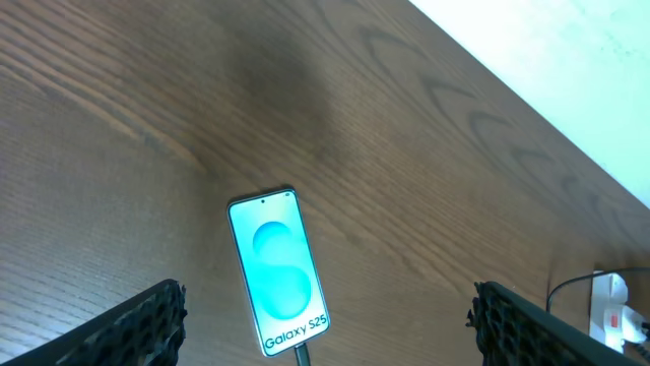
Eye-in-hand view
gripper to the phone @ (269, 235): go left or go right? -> Left
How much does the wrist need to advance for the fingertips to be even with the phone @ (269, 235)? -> Approximately 19.1 cm
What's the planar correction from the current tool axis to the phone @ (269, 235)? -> 5.5 cm left / 11.1 cm down
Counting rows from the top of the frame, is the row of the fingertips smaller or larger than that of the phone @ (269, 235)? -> Larger
